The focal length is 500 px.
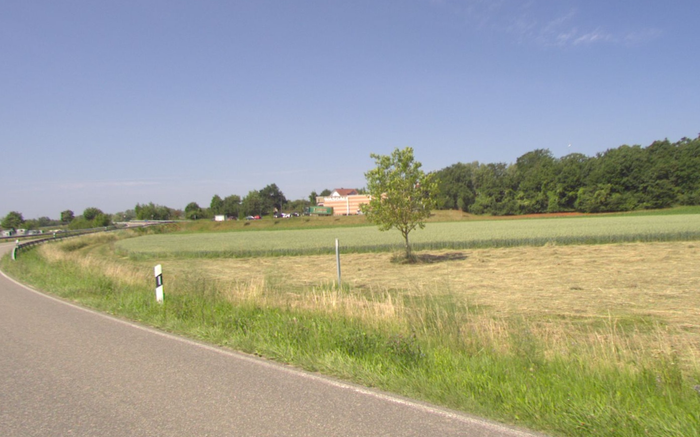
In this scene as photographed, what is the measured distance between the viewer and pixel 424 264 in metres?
28.1

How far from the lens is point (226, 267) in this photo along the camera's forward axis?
108ft

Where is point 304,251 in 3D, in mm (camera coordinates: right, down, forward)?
(-3421, 2507, 39314)

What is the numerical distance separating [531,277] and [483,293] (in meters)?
5.76

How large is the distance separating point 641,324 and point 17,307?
14.0 metres

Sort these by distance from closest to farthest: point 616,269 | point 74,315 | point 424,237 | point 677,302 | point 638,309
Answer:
1. point 74,315
2. point 638,309
3. point 677,302
4. point 616,269
5. point 424,237

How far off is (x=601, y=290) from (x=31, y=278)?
19.7 metres

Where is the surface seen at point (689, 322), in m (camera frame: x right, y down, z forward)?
(7.31, 2.16, 10.30)

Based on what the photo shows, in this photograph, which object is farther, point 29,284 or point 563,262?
point 563,262

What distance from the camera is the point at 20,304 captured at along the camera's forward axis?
12.3 meters

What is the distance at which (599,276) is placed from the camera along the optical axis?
19.7 m

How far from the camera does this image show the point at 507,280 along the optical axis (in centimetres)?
2119

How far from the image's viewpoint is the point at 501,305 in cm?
1404

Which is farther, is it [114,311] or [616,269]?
[616,269]

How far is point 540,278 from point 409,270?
7.25 meters

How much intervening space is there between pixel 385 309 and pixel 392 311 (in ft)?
1.69

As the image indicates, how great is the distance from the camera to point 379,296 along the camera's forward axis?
16.6m

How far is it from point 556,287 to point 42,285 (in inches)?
683

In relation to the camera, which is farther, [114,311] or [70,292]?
[70,292]

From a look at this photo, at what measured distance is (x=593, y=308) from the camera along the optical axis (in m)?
12.7

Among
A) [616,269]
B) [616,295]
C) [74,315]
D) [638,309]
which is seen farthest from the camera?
[616,269]

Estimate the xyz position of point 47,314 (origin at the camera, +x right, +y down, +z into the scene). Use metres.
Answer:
(-6.15, 1.91, 10.69)

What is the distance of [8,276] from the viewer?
71.8ft
